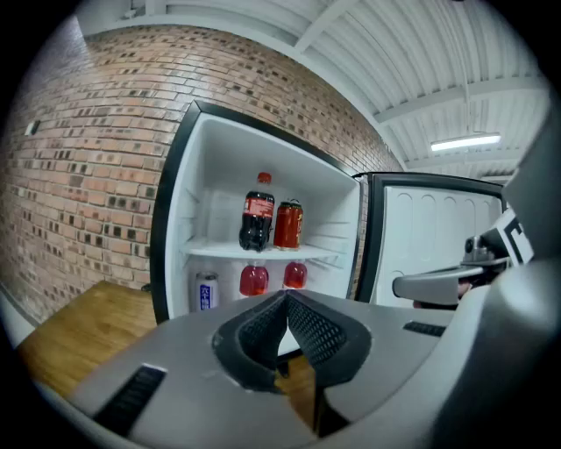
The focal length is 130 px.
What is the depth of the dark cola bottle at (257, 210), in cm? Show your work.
Physical span ≈ 5.8 cm
Opposite edges: (243, 208), (273, 214)
Apparent span = sqrt((273 - 243)^2 + (214 - 208)^2) = 31 px
Distance from the camera = focal length * physical span / apparent span = 130 * 5.8 / 31 = 24.3 cm
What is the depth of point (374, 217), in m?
0.275
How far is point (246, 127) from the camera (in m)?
0.179
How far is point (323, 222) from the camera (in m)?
0.412
